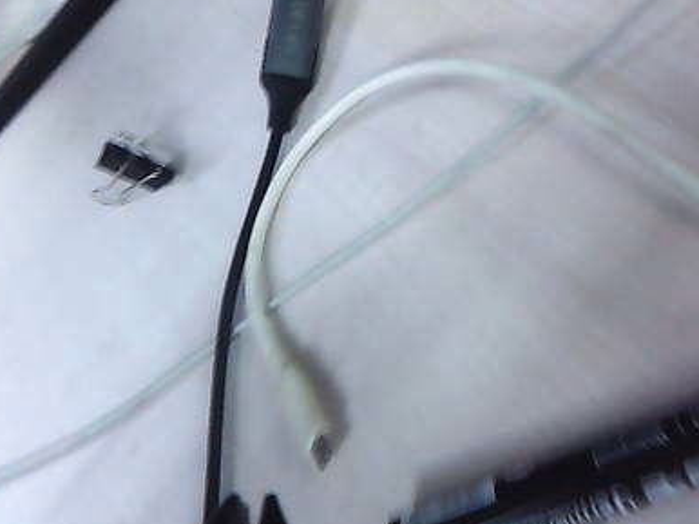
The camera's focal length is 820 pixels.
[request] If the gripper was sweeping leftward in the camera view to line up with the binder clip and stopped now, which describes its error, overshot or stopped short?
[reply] stopped short
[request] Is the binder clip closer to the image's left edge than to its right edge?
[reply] yes
